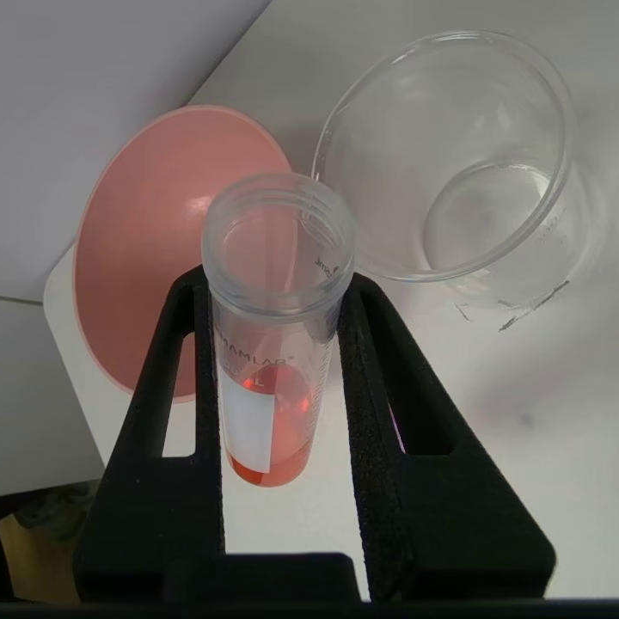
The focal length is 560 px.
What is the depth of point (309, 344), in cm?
12.0
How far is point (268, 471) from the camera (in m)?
0.162
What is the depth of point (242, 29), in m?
0.363
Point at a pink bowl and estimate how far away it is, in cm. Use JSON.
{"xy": [204, 147], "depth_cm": 30.3}
